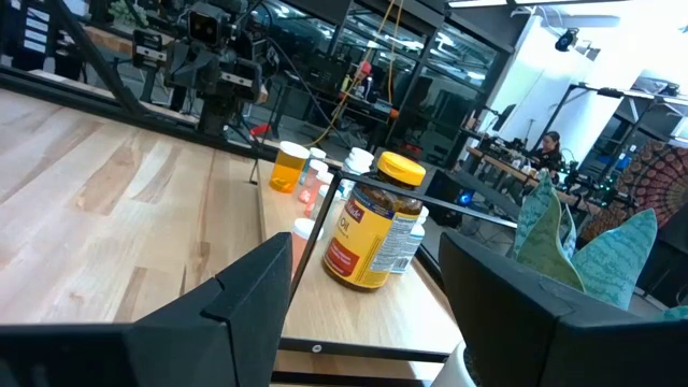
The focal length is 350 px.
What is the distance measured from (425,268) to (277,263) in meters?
0.516

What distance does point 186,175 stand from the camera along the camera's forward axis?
0.550 m

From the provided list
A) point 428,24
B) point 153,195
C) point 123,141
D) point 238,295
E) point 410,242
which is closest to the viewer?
point 238,295

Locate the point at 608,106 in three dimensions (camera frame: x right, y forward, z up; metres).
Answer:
(3.152, 4.069, 1.018)

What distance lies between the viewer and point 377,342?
28.9 cm

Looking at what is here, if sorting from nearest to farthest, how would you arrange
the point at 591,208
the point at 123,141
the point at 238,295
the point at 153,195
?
the point at 238,295
the point at 153,195
the point at 123,141
the point at 591,208

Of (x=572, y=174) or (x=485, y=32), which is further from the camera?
(x=485, y=32)

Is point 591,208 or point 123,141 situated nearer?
point 123,141

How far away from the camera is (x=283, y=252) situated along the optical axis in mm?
93

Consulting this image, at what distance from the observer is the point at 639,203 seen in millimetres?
3293

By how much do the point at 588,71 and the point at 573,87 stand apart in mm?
280

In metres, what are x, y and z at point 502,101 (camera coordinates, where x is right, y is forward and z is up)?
(2.260, 4.846, 1.280)

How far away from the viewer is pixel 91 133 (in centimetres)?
56.0

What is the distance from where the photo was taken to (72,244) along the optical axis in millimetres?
324

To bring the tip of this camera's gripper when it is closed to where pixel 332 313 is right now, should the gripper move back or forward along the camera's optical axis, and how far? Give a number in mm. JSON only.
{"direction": "forward", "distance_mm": 195}

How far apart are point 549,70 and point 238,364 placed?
5.554 m

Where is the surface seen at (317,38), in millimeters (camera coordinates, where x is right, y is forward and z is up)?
(-257, 4244, 1883)

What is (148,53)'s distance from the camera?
52.3cm

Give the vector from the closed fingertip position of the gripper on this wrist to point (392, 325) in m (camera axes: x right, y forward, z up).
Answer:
(0.038, 0.210, -0.100)

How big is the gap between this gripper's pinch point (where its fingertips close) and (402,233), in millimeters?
231

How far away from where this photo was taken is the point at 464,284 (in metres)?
0.090

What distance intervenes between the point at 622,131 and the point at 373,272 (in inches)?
196.49

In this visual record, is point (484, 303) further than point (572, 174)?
No

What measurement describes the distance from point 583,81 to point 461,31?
1647 millimetres

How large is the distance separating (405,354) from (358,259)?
9.2cm

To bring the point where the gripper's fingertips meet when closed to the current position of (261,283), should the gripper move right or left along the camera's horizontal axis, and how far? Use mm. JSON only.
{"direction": "left", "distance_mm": 27}

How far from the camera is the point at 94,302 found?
0.276 meters
